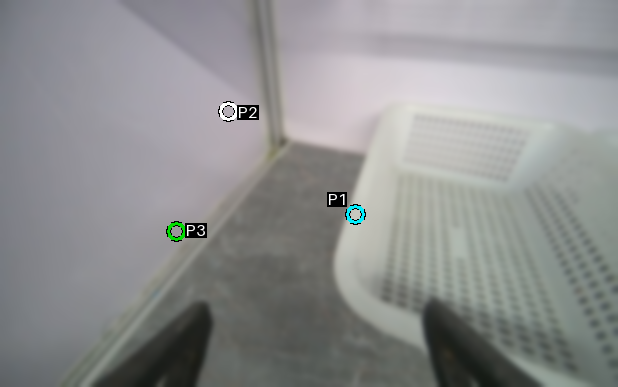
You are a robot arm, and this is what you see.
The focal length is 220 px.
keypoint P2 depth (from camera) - 0.374 metres.
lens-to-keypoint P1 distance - 0.192 metres.
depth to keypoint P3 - 0.320 metres.
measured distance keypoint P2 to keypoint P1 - 0.297 metres.
